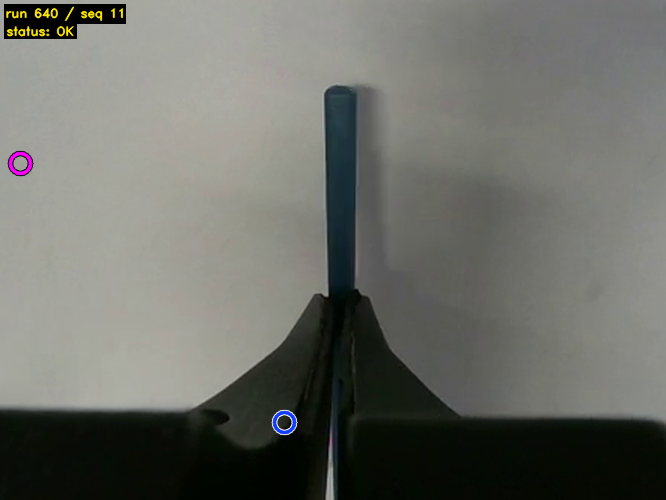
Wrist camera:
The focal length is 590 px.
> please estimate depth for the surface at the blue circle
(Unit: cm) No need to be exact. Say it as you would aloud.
seven centimetres
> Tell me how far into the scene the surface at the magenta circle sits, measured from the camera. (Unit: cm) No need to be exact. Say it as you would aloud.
eighteen centimetres
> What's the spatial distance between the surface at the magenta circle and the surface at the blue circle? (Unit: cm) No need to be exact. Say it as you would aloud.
fifteen centimetres
